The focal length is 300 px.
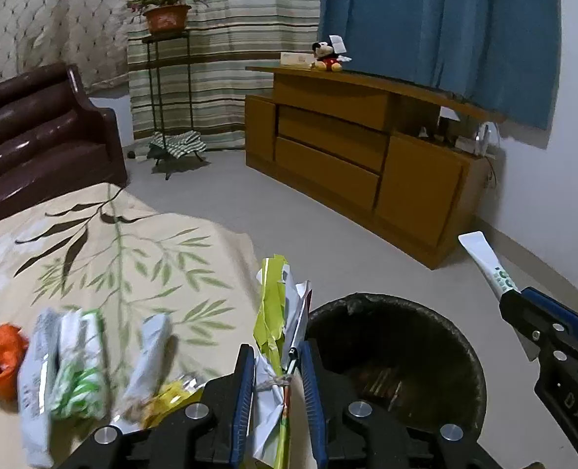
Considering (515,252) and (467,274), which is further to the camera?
(515,252)

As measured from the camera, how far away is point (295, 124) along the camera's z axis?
1.49 metres

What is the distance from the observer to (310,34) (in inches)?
69.57

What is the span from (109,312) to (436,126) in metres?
1.47

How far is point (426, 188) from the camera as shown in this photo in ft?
3.52

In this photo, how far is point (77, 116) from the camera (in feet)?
5.19

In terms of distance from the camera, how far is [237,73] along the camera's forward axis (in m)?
1.90

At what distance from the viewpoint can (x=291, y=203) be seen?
158.5 cm

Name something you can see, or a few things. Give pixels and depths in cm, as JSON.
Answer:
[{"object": "bed", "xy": [86, 253], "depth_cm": 24.9}]

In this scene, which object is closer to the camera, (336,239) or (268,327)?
(268,327)

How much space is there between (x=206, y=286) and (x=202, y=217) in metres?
1.28

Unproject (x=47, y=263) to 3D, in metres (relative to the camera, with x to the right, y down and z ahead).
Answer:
(-0.243, 0.020, 0.233)

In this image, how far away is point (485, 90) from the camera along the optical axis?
111.9cm

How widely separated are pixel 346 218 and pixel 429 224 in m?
0.45

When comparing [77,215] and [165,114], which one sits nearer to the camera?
[77,215]

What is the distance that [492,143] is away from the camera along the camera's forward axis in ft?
4.04

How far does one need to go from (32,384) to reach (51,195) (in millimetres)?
1665

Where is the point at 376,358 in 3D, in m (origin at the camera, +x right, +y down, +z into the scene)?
(0.123, 0.167, 0.380)
